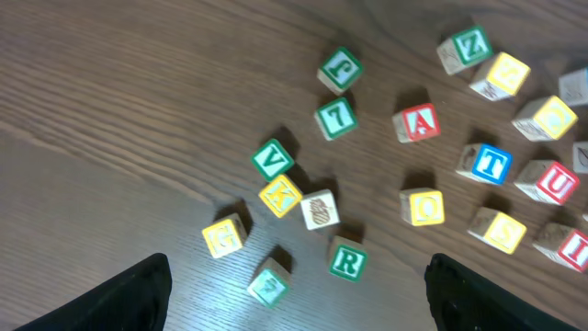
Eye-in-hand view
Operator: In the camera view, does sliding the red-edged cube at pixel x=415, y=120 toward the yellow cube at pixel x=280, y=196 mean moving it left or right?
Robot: left
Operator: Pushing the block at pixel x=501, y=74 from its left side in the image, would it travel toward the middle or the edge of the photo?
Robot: the edge
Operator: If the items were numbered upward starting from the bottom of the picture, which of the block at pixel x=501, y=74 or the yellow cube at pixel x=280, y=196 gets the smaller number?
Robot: the yellow cube
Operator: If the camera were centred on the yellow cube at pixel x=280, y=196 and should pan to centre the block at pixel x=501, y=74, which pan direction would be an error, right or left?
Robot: left
